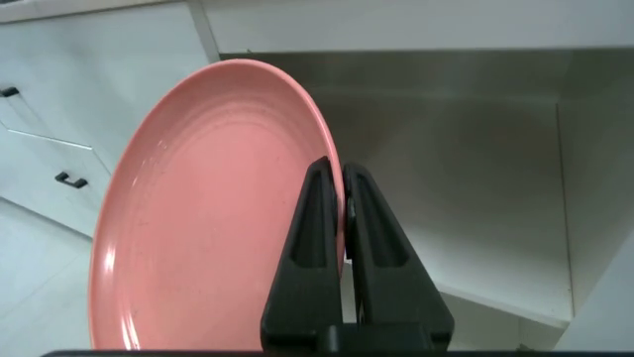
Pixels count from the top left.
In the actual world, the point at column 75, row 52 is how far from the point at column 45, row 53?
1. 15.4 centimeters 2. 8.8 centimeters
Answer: 2.
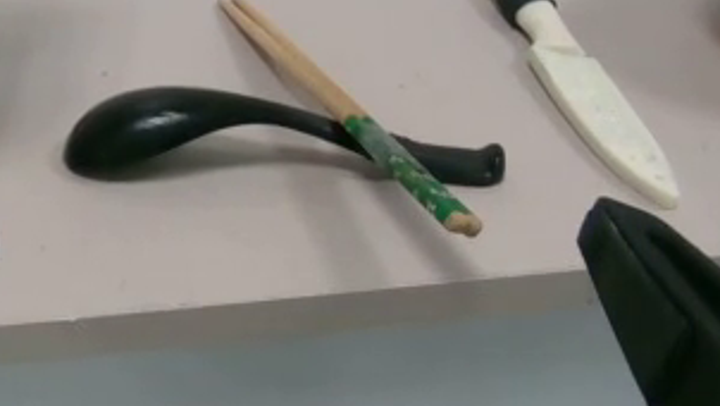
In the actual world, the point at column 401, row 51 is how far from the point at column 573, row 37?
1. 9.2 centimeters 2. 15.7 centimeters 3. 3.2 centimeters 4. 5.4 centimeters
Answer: 1.
